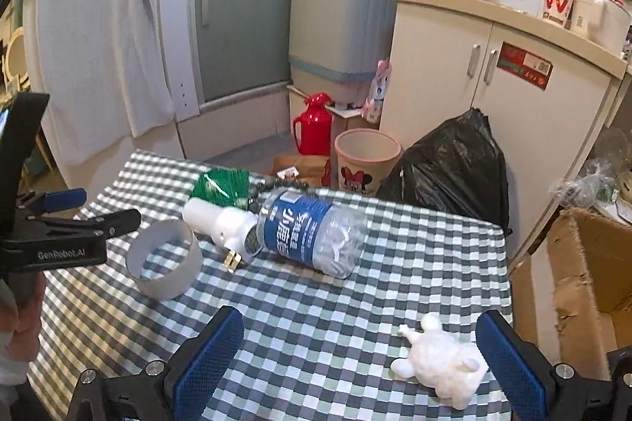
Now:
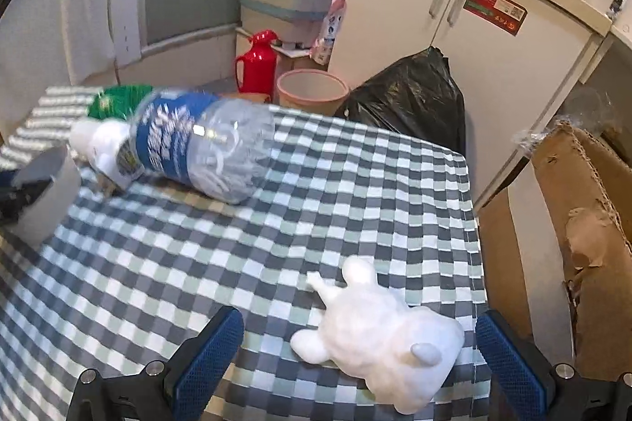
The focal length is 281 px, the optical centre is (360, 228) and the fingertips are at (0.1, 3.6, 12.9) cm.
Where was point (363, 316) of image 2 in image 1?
[435, 346]
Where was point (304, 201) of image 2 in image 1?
[390, 275]
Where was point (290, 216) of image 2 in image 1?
[381, 286]
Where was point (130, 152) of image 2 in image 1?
[255, 238]
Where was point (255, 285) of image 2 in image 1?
[364, 333]
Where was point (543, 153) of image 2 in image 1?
[553, 233]
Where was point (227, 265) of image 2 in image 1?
[344, 321]
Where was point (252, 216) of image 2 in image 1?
[355, 287]
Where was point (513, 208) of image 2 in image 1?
[533, 273]
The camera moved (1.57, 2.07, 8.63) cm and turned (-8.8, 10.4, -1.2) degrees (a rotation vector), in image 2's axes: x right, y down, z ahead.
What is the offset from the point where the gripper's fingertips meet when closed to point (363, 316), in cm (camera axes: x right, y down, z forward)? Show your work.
Match in image 1: (435, 346)
Lens distortion: too large to triangulate
Depth by eye ≈ 10.9 cm
Right of the camera = (x − centre x) × depth / focal length = (363 − 360) × 10.9 / 281 = 0.1 cm
Down from the camera = (y − centre y) × depth / focal length = (316 − 228) × 10.9 / 281 = 3.4 cm
Offset = (right, down, depth) − fingertips = (0.1, 3.4, 10.9) − (0.1, 3.6, 12.9) = (0.0, -0.2, -2.0) cm
Would closing now pinch that exact spot? yes
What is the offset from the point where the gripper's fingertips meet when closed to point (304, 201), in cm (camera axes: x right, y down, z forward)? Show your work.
Match in image 1: (390, 275)
Lens distortion: small
Corrected for the turn = (390, 275) rotated by (8.8, -10.4, 1.2) degrees = (338, 231)
Disparity in x = 338 − 304 = 34 px
Pixels from centre = 338 − 360 = -22 px
Depth = (focal length × move right − pixels from centre × move ahead) / disparity = (281 × 1.57 − (-22) × 8.63) / 34 = (441.17 − (-189.86)) / 34 = 631.03 / 34 = 18.6 cm
Right of the camera = (x − centre x) × depth / focal length = (304 − 360) × 18.6 / 281 = -3.7 cm
Down from the camera = (y − centre y) × depth / focal length = (201 − 228) × 18.6 / 281 = -1.8 cm
Offset = (right, down, depth) − fingertips = (-3.7, -1.8, 18.6) − (0.1, 3.6, 12.9) = (-3.8, -5.4, 5.7) cm
Would closing now pinch that exact spot? no
